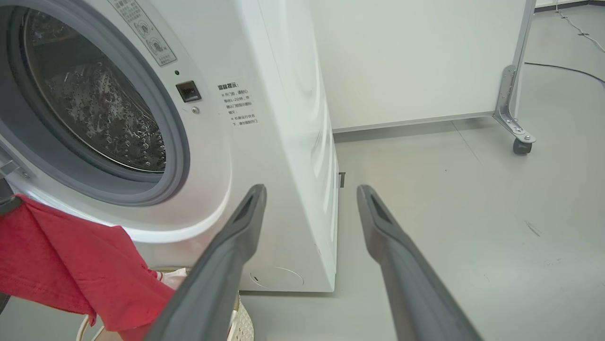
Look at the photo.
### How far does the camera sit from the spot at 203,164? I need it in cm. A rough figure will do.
Maybe 30 cm.

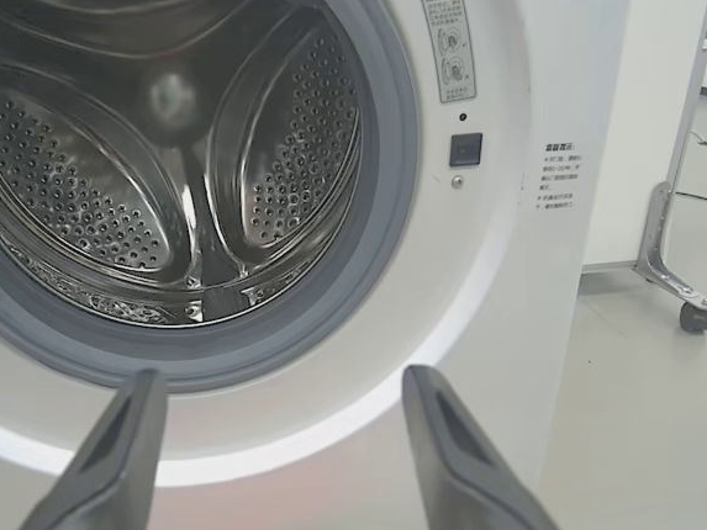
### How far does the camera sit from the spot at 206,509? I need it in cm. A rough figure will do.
Maybe 41 cm.

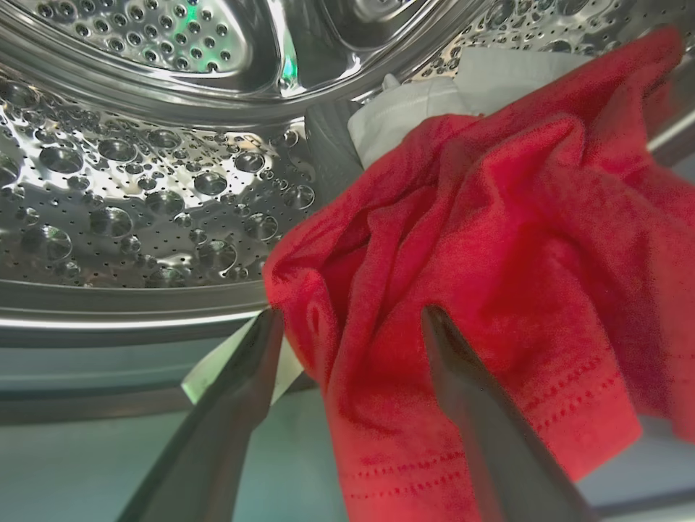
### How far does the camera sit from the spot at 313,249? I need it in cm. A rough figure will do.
Maybe 12 cm.

